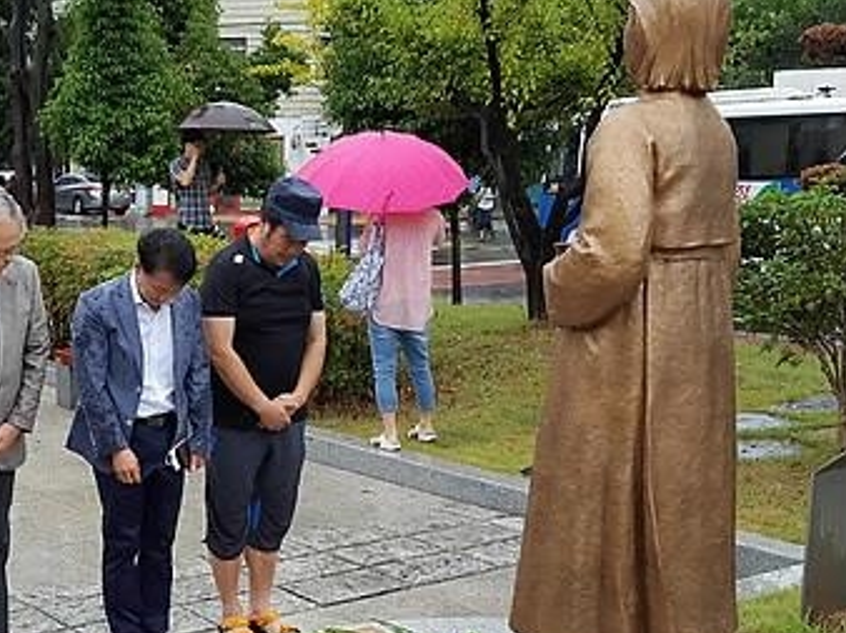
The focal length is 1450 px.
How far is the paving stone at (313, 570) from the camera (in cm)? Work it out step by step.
Endpoints: (278, 573), (359, 564)
Real span ≈ 38.4 cm
Apparent span = √((359 - 278)² + (573 - 564)²) = 81 px
Depth = focal length × real span / apparent span = 1450 × 38.4 / 81 = 687.4 cm
